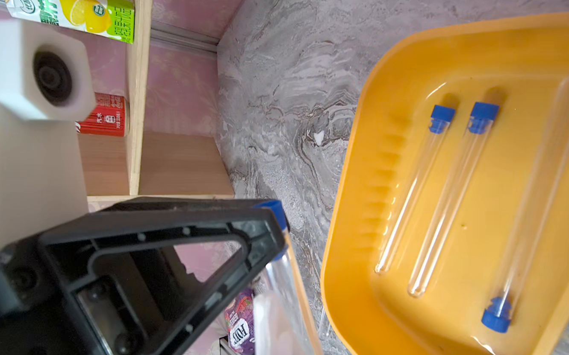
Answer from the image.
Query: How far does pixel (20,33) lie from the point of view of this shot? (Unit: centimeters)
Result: 9.8
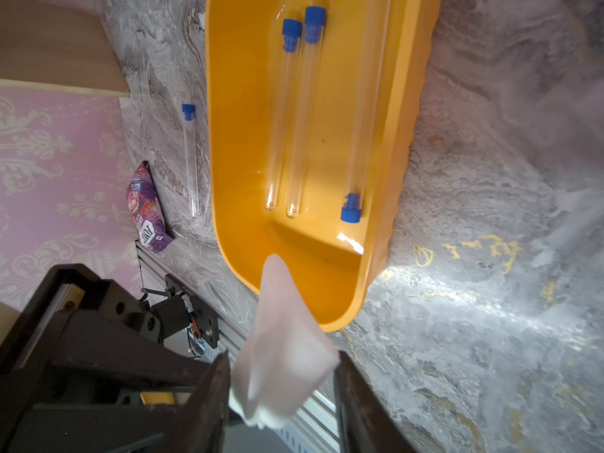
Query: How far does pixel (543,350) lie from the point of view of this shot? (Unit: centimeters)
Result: 16.4
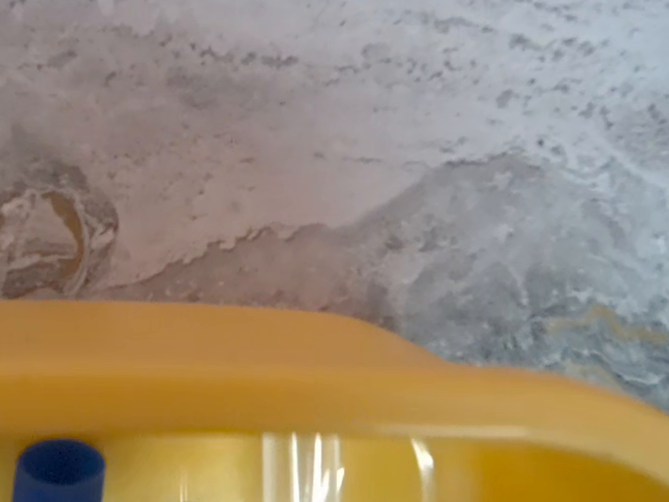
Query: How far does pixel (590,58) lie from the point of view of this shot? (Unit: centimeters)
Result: 13.8
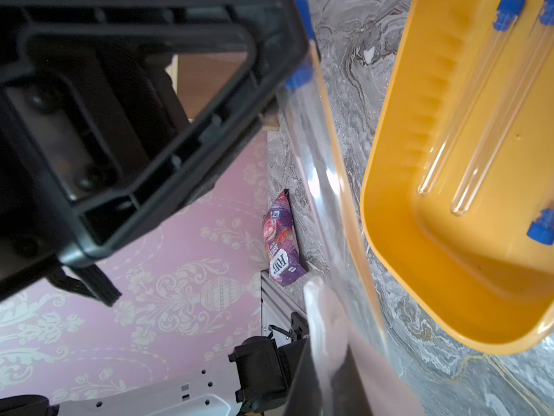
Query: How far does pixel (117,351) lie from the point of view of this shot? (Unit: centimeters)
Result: 69.1
